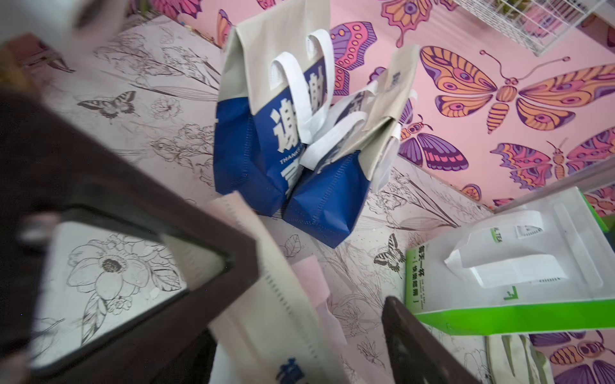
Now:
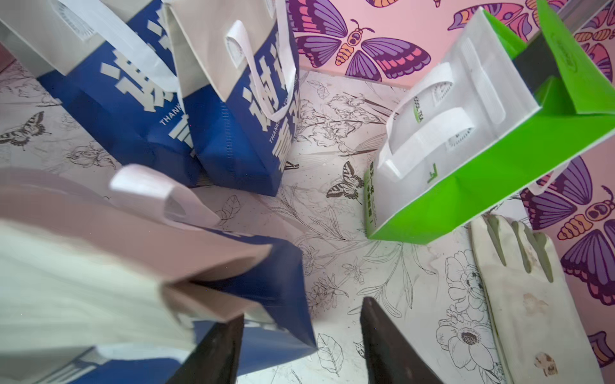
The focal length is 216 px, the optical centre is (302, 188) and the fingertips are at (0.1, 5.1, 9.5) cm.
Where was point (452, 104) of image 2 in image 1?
[542, 248]
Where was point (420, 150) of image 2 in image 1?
[513, 276]
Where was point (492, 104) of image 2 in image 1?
[589, 270]
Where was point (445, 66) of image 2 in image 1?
[535, 213]
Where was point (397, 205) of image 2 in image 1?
[459, 303]
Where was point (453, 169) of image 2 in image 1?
[536, 301]
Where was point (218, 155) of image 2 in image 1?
[311, 202]
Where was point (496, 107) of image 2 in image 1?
[594, 274]
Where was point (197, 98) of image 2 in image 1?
[335, 162]
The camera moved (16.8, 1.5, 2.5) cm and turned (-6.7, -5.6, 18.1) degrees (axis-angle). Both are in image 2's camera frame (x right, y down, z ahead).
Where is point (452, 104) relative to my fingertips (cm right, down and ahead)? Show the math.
In image 1: (542, 248)
Lens distortion: small
With the camera's turn undone = (542, 248) rotated by (6.7, 5.6, -18.1) degrees = (597, 138)
Parallax in x = 597 - 452 = 145 px
Pixels from centre = 597 - 302 = 295 px
Depth = (focal length * move right - pixels from centre * move ahead) / parallax = (216 * 16.8 - 295 * 2.5) / 145 = (3628.8 - 737.5) / 145 = 2891.3 / 145 = 19.9 cm
Right of the camera ≈ 13.9 cm
Down from the camera ≈ -7.3 cm
From the fingertips = (right, down, depth) - fingertips = (13.9, -7.3, 19.9) - (0.1, 5.1, 9.5) = (13.8, -12.4, 10.4) cm
Is that point where the fingertips would close? no
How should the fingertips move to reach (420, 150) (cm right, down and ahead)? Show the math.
In image 1: (513, 276)
Lens distortion: small
With the camera's turn undone = (513, 276) rotated by (6.7, 5.6, -18.1) degrees = (568, 178)
Parallax in x = 568 - 420 = 148 px
Pixels from centre = 568 - 302 = 266 px
Depth = (focal length * move right - pixels from centre * move ahead) / parallax = (216 * 16.8 - 266 * 2.5) / 148 = (3628.8 - 665) / 148 = 2963.8 / 148 = 20.0 cm
Right of the camera ≈ 10.9 cm
Down from the camera ≈ -3.3 cm
From the fingertips = (right, down, depth) - fingertips = (10.9, -3.3, 20.0) - (0.1, 5.1, 9.5) = (10.8, -8.4, 10.5) cm
Is that point where the fingertips would close? no
